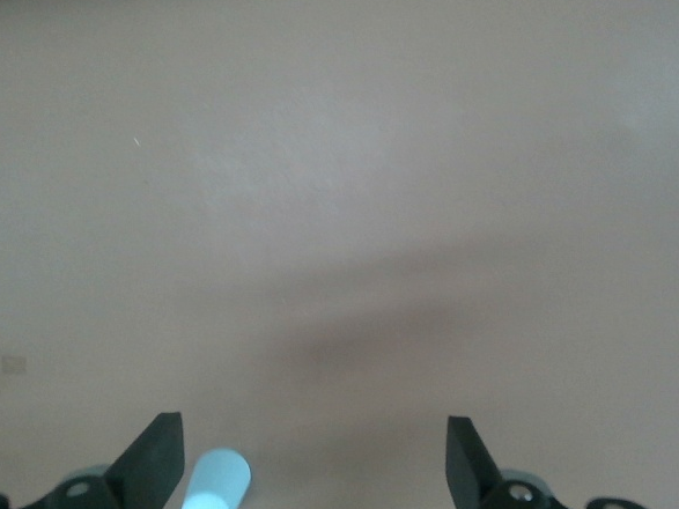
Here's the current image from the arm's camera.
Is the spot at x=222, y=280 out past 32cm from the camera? yes
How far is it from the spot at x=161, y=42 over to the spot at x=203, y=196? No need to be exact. about 19cm
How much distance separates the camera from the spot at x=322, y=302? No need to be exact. about 57cm
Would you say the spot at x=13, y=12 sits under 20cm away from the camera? no
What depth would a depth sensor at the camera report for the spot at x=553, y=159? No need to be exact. about 56cm
